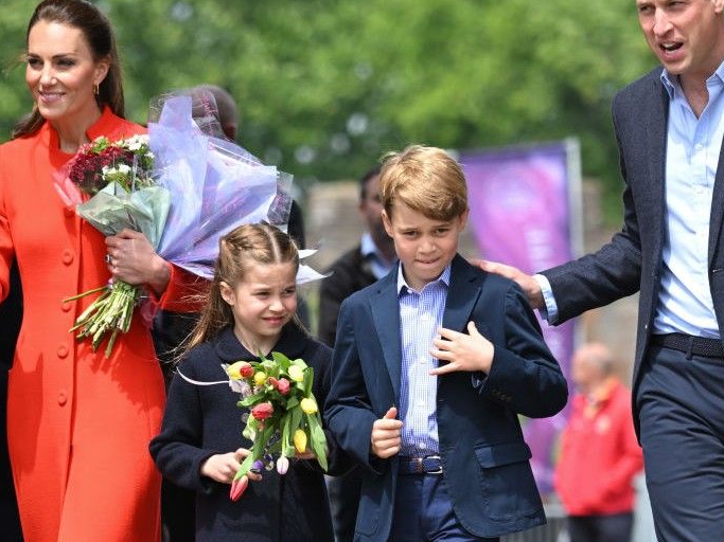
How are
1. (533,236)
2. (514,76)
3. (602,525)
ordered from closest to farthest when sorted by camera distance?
(602,525), (533,236), (514,76)

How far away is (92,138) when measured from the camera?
12344 millimetres

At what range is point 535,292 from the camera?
11852 mm

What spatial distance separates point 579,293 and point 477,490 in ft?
3.41

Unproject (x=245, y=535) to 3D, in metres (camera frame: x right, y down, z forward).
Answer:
(-0.36, 0.82, 11.46)

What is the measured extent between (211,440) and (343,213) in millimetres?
33311

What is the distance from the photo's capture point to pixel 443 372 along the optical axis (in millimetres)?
11037

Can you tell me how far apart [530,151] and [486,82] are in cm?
3064

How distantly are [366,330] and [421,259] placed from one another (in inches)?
11.9

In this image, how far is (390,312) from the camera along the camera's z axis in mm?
11453

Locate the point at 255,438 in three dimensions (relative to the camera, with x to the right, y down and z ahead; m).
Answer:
(-0.32, 0.50, 11.06)

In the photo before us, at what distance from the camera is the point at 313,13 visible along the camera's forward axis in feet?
252

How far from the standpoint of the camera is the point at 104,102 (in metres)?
12.6

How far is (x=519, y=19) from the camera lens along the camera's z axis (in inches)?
2678

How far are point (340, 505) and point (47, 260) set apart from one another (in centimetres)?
380

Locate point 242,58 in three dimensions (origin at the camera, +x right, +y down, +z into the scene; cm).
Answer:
(-231, -410, 7167)

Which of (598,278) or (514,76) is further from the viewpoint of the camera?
(514,76)

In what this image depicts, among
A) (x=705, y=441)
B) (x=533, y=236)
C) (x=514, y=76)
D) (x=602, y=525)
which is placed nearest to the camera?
(x=705, y=441)

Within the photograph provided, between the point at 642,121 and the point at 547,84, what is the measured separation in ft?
187

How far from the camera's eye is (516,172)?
38072 mm

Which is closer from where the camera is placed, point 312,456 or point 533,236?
point 312,456

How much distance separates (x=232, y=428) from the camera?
11665mm
